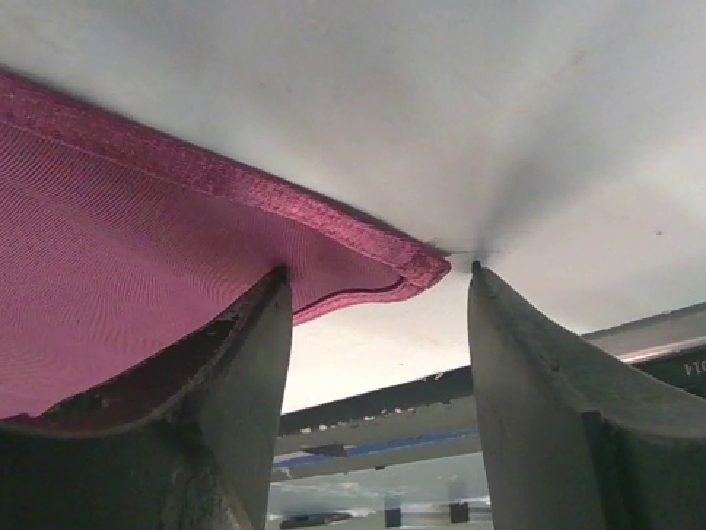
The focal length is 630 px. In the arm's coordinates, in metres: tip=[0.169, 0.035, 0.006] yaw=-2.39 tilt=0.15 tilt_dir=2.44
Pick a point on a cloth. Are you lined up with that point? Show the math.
Cloth: pixel (9, 240)
Spot straight below the gripper: (379, 278)
Offset right in the picture ≈ -0.074 m
Offset up in the picture ≈ 0.024 m
Picture right, in the arm's axes = (cos(yaw), sin(yaw)) = (cos(-2.39), sin(-2.39)) = (-0.731, -0.683)
Picture up, in the arm's axes = (-sin(yaw), cos(yaw)) = (0.683, -0.731)
Move = offset right × picture right + offset up × picture up = -0.074 × (-0.731, -0.683) + 0.024 × (0.683, -0.731) = (0.070, 0.033) m
Target = tip + move = (0.169, 0.035) + (0.070, 0.033) = (0.239, 0.068) m
Length of the move = √(0.070² + 0.033²) = 0.077 m
Lined up (within 0.02 m)? 0.077 ≥ 0.02, so no
